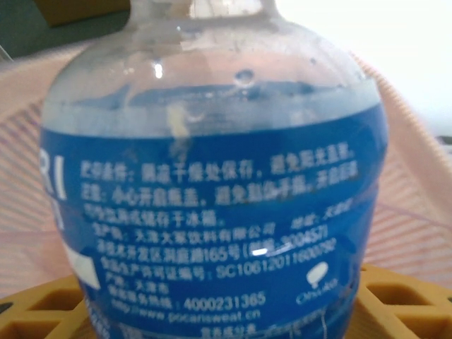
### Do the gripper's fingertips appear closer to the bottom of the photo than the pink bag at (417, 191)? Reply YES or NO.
YES

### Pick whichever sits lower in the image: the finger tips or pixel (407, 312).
pixel (407, 312)

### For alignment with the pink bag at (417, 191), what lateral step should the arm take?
101 millimeters to the right

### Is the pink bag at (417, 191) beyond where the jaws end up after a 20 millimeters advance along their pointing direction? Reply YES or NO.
YES

